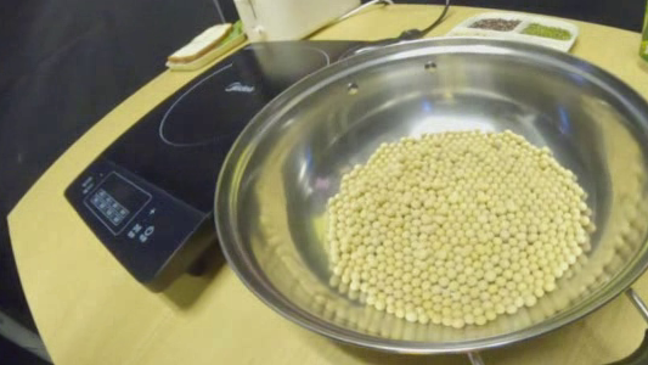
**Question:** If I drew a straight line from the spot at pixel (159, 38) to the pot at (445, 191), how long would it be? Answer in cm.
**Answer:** 91.6 cm

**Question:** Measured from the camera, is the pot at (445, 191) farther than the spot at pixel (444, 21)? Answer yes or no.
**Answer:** No

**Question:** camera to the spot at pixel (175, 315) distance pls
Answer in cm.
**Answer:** 27.1 cm

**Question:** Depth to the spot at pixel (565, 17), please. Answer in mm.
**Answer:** 545 mm

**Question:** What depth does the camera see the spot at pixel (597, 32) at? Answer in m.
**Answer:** 0.437 m

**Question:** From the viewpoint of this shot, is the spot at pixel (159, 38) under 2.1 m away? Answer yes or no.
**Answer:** Yes

